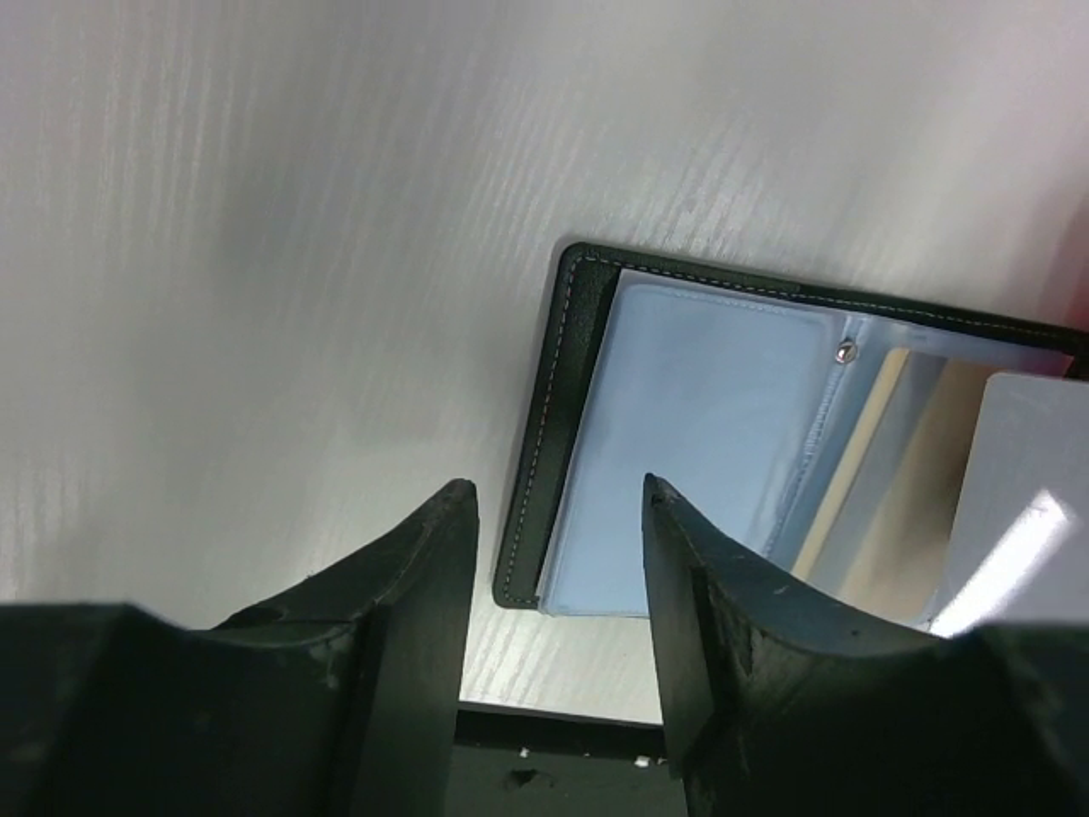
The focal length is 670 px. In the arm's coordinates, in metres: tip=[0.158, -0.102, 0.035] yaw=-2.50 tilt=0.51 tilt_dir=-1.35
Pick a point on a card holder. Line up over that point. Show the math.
Card holder: pixel (724, 382)
Where the gripper would land: (538, 449)
Gap right in the image ~ 0.046 m
Gap up in the image ~ 0.017 m
Image right, in the arm's axes = (cos(yaw), sin(yaw)) = (cos(-2.50), sin(-2.50)) = (-0.801, -0.598)
Image up, in the arm's axes = (-sin(yaw), cos(yaw)) = (0.598, -0.801)
Move = gap right * image right + gap up * image up = 0.046 * (-0.801, -0.598) + 0.017 * (0.598, -0.801) = (-0.027, -0.041) m
Goal = tip + move = (0.158, -0.102) + (-0.027, -0.041) = (0.131, -0.143) m
Distance to move = sqrt((-0.027)**2 + (-0.041)**2) = 0.049 m
Lined up before the move (within 0.02 m)? 0.049 >= 0.02, so no
